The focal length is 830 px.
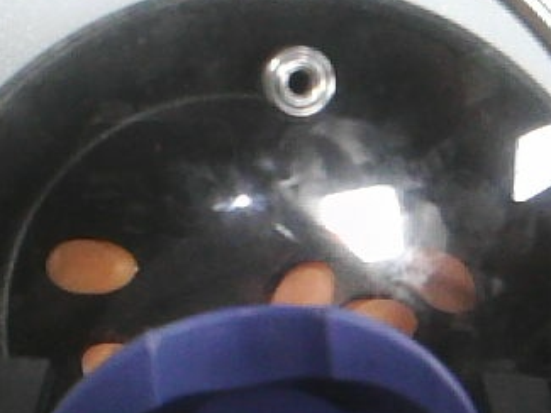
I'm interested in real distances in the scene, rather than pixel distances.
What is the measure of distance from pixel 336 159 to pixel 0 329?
11.5 centimetres

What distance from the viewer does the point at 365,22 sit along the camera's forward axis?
0.728 ft

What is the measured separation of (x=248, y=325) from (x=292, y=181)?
178mm

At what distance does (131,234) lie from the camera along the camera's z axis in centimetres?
26.2

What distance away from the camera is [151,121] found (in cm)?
25.5

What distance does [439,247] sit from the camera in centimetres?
26.1

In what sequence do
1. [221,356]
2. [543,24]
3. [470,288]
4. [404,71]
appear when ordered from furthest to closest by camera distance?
1. [470,288]
2. [404,71]
3. [543,24]
4. [221,356]

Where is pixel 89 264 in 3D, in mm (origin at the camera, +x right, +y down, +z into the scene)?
(-58, 18, 258)

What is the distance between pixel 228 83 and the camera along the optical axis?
9.84 inches

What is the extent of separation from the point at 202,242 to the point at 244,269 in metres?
0.016

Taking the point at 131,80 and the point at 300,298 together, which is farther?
the point at 300,298

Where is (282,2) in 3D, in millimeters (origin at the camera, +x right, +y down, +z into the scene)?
(2, -52, 213)

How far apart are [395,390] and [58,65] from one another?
0.133m

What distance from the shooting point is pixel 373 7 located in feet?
0.716

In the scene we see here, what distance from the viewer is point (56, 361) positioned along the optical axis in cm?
25.7

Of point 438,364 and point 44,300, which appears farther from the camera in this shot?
point 44,300

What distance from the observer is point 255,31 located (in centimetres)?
22.4

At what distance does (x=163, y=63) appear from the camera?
224mm

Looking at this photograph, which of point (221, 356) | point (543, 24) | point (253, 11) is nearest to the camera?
point (221, 356)

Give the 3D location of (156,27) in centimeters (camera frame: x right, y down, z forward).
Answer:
(-2.8, -4.3, 20.0)

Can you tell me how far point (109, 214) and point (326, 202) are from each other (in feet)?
0.224

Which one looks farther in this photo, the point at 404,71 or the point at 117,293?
the point at 117,293
